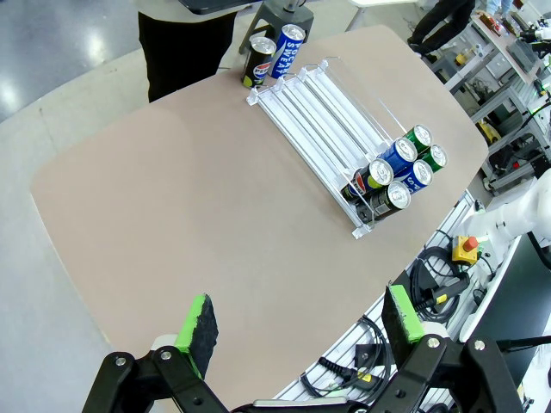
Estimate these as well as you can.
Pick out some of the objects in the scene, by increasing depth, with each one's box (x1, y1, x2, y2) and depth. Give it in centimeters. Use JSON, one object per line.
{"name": "black soda can", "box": [356, 181, 411, 224], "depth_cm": 52.7}
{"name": "black soda can", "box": [341, 158, 393, 201], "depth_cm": 53.1}
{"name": "blue soda can", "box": [395, 160, 433, 194], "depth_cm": 53.8}
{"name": "blue soda can", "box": [377, 138, 418, 176], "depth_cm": 54.2}
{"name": "green soda can", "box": [422, 145, 448, 172], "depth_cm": 57.0}
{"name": "green soda can", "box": [404, 125, 432, 156], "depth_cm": 57.6}
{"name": "black soda can", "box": [241, 37, 276, 89], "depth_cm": 57.7}
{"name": "blue soda can", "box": [269, 24, 306, 78], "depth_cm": 57.8}

